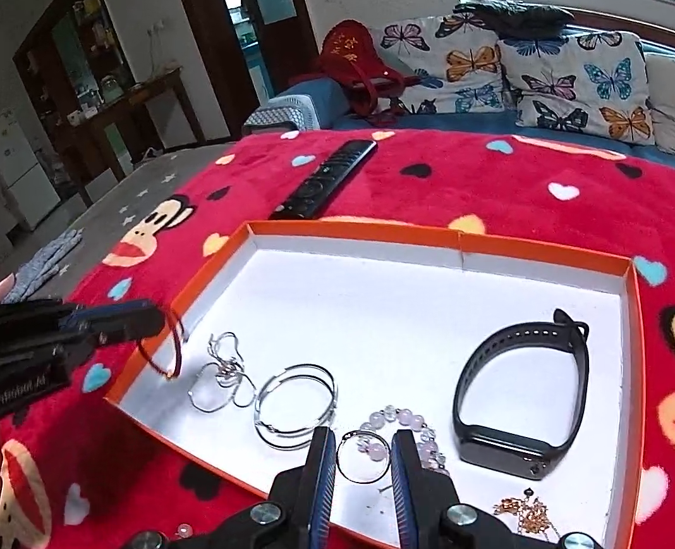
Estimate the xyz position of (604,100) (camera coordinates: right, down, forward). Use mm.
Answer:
(946, -690, 1076)

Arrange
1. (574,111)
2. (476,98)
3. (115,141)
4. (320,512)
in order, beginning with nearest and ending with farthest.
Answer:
1. (320,512)
2. (574,111)
3. (476,98)
4. (115,141)

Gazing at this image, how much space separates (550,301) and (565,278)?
0.064 ft

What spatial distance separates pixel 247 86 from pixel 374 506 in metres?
2.827

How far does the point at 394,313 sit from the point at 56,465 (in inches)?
10.87

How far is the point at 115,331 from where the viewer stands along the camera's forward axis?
6.98 inches

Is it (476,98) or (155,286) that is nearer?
(155,286)

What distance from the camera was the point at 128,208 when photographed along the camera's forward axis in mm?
558

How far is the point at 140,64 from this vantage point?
91.96 inches

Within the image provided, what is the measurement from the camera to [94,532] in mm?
165

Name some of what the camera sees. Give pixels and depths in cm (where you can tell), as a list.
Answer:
- thin silver ring [363, 463]
- black watch band [522, 398]
- tray [421, 234]: 25.6 cm
- silver chain [222, 383]
- gold chain [529, 513]
- pink bead bracelet [404, 419]

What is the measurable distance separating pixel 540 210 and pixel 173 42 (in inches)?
106.89

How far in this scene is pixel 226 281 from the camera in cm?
30.9

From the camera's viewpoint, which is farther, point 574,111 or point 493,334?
point 574,111

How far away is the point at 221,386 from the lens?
0.231 meters

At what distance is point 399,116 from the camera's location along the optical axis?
147.8 centimetres

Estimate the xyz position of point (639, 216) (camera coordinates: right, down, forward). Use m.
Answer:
(0.255, -0.062, 0.256)

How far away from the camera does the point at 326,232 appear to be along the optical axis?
0.295m
